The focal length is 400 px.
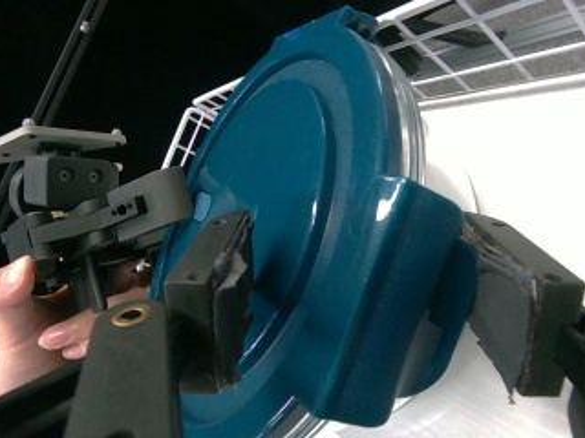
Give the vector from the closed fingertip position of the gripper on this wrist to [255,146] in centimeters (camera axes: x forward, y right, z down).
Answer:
(2.9, -3.0, -3.2)

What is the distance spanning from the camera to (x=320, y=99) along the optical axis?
97mm

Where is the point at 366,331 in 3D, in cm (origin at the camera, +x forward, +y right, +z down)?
(6.8, 1.3, 1.9)

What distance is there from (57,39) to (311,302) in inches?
44.15

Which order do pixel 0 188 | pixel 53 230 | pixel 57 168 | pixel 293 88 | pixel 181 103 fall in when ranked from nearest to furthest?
1. pixel 293 88
2. pixel 53 230
3. pixel 57 168
4. pixel 0 188
5. pixel 181 103

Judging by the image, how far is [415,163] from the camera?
74mm

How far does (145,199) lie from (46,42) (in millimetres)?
1000

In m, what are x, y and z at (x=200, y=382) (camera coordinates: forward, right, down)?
(0.074, -0.017, 0.030)

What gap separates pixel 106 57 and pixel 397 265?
3.667 feet

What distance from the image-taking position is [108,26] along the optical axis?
998 millimetres

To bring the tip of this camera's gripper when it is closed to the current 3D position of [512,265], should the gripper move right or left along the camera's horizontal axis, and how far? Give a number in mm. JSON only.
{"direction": "right", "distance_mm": 23}

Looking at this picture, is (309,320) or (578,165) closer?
(309,320)

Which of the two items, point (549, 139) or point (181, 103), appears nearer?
point (549, 139)

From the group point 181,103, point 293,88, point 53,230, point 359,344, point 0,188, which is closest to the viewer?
point 359,344

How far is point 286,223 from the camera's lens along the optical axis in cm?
9.4

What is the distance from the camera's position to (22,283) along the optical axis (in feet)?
0.651

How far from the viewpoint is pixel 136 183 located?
179 mm

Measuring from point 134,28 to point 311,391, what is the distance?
115.9cm

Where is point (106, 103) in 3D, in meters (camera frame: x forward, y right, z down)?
(1.008, -0.453, -0.286)

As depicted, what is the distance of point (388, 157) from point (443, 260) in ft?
0.072

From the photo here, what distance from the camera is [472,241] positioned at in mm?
82

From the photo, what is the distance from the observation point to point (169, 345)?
0.195ft

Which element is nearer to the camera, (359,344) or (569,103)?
(359,344)

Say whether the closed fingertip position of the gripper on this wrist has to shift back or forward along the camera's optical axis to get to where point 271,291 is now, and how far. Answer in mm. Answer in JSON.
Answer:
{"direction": "back", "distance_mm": 21}

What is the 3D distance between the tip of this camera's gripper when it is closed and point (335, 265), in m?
0.037

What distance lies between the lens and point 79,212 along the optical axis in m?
0.189

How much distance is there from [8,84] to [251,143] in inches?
40.15
